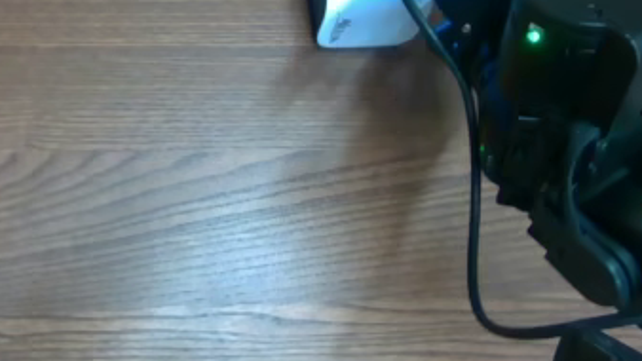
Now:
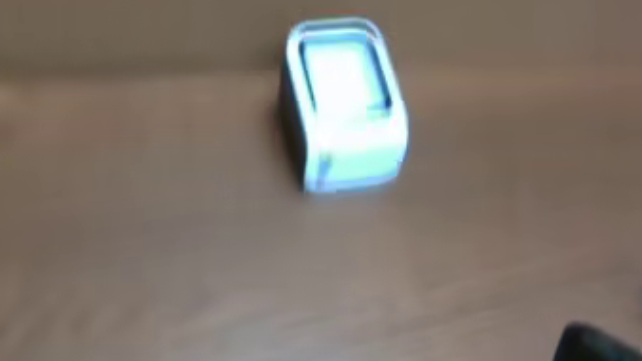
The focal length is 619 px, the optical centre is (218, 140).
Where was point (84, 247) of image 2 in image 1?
[93, 83]
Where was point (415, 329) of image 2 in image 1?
[394, 196]
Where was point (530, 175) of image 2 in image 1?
hidden
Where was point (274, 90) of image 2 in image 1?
out of view
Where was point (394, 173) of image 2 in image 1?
[410, 35]
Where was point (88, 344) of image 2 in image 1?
[93, 180]
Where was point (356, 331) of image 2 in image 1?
[340, 192]
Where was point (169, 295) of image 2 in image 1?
[172, 140]
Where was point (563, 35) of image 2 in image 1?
out of view
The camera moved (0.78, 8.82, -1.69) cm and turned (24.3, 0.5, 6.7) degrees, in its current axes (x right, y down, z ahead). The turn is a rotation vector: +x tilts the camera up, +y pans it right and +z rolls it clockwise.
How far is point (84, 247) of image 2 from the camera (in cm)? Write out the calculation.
Same point in image 1: (93, 83)
Lens distortion: small
With the camera's turn undone = (93, 83) rotated by (-24.3, -0.5, -6.7) degrees = (90, 370)
Parallax in y = 370 - 247 = 123 px
Pixels from centre = 370 - 140 = 230 px
Depth = (focal length * move down - pixels from centre * move ahead) / parallax = (619 * 8.82 - 230 * (-1.69)) / 123 = (5459.58 - (-388.7)) / 123 = 5848.28 / 123 = 47.5 cm
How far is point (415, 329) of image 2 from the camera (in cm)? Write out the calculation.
Same point in image 1: (394, 196)
Lens distortion: small
With the camera's turn undone = (394, 196) rotated by (-24.3, -0.5, -6.7) degrees = (434, 463)
Parallax in y = 463 - 329 = 134 px
Pixels from centre = 463 - 140 = 323 px
Depth = (focal length * move down - pixels from centre * move ahead) / parallax = (619 * 8.82 - 323 * (-1.69)) / 134 = (5459.58 - (-545.87)) / 134 = 6005.45 / 134 = 44.8 cm
